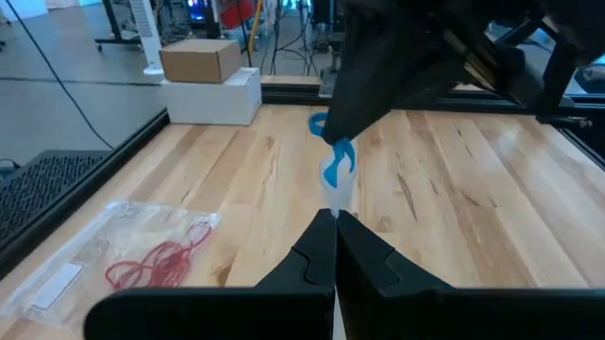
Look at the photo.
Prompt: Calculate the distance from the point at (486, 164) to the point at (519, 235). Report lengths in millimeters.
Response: around 148 mm

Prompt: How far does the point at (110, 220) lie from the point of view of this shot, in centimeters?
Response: around 38.1 cm

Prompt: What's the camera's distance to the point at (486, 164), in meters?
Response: around 0.468 m

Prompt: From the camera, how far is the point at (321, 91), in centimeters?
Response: around 66.4 cm

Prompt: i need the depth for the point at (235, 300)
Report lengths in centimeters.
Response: around 3.5 cm

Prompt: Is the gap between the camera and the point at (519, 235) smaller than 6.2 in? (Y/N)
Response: N

